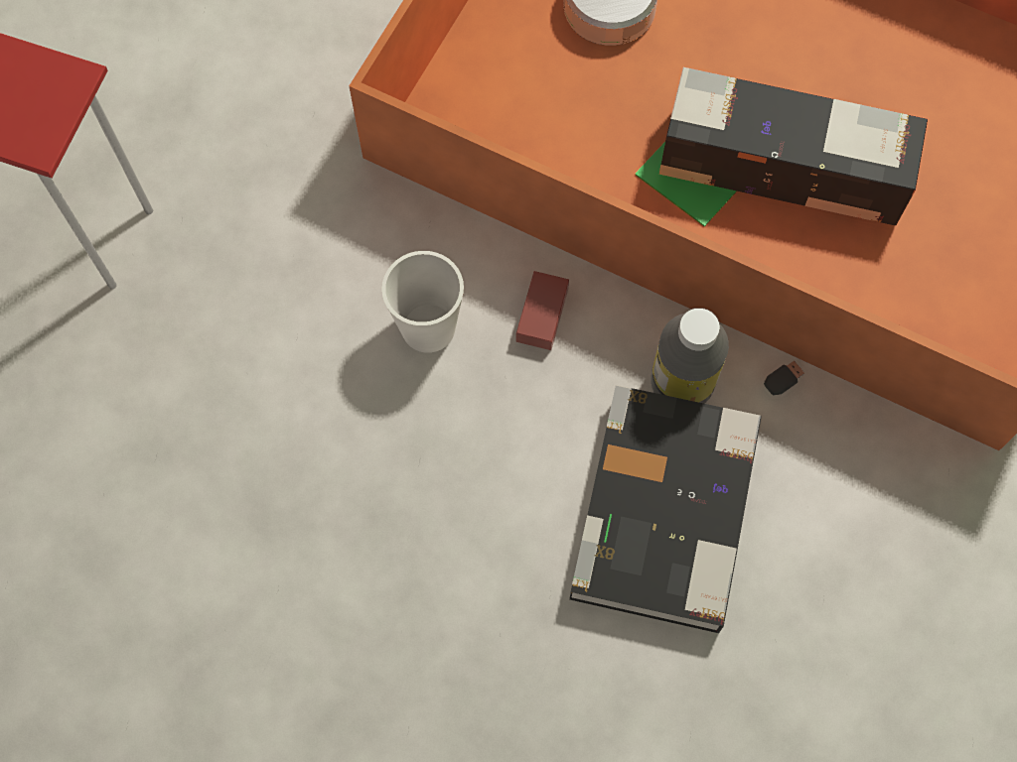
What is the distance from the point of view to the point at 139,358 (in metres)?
1.242

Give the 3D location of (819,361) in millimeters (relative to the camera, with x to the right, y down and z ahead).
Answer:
(260, -16, 1226)

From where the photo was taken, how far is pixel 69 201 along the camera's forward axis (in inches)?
50.94

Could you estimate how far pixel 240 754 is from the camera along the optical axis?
1128 mm

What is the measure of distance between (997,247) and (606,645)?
0.488 meters

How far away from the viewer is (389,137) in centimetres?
124.4

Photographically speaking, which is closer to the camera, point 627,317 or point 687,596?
point 687,596

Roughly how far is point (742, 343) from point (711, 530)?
177 mm

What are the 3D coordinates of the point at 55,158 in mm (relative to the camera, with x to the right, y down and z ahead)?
(-324, -159, 1050)

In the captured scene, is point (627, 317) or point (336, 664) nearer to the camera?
point (336, 664)

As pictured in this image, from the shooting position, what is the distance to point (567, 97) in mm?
1325

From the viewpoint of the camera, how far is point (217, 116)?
1323mm

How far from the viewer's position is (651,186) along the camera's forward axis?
1.293 m

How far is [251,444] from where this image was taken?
3.987 feet

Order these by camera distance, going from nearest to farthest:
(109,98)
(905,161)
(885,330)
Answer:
1. (885,330)
2. (905,161)
3. (109,98)

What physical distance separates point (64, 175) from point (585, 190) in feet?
1.566

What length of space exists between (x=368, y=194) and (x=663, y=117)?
27.3 cm
